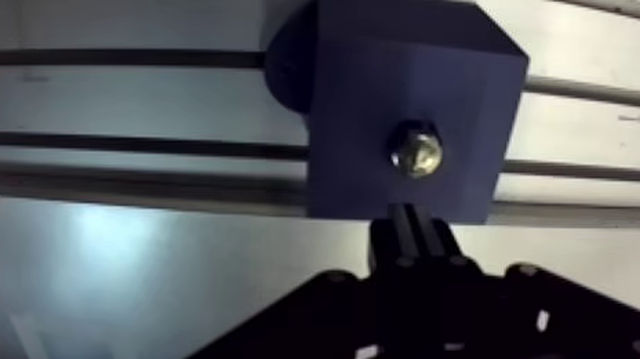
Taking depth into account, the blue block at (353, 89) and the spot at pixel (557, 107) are 0.139 meters apart.
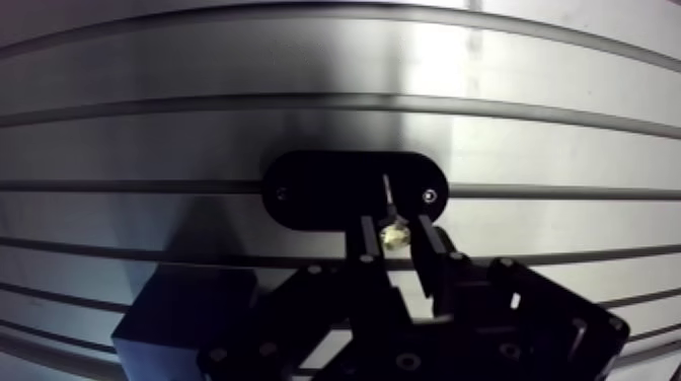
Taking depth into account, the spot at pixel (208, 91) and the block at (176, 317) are 0.129 meters apart.
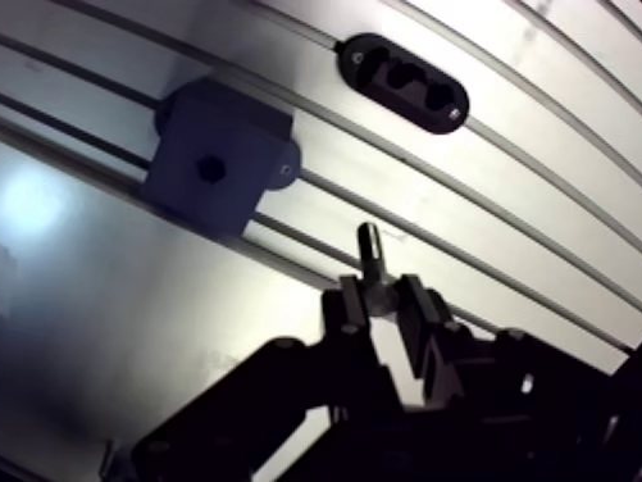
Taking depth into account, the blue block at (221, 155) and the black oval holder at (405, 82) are 0.137 meters apart.
